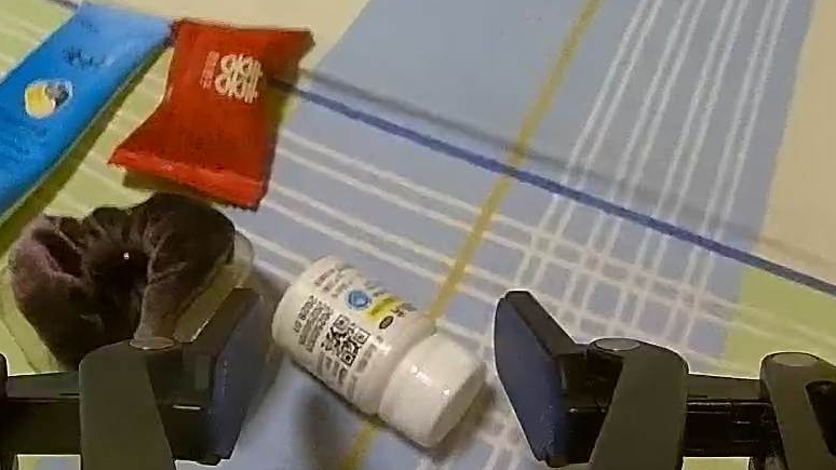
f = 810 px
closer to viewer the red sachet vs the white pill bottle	the white pill bottle
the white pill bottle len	4.9 cm
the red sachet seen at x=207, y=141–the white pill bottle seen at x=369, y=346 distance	8.7 cm
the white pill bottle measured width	2.6 cm
